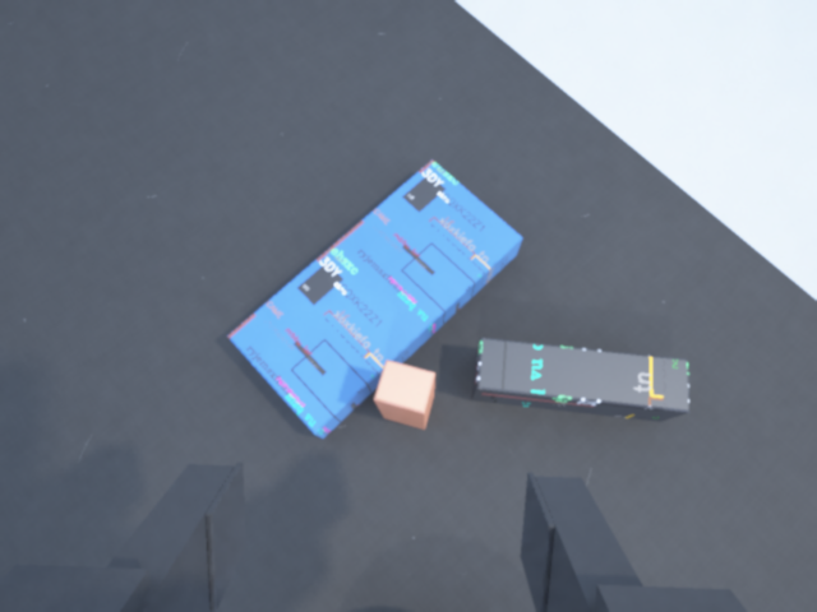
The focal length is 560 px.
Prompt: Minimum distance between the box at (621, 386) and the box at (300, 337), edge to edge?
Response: Approx. 2.1 centimetres

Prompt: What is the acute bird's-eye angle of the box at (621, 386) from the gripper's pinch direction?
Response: Approx. 5 deg

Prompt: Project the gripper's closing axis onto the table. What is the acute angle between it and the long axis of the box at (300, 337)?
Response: Approx. 46 deg

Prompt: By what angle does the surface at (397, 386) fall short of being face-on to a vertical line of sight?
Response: Approx. 0 deg

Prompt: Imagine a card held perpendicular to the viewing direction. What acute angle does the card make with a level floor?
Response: Approx. 19 deg

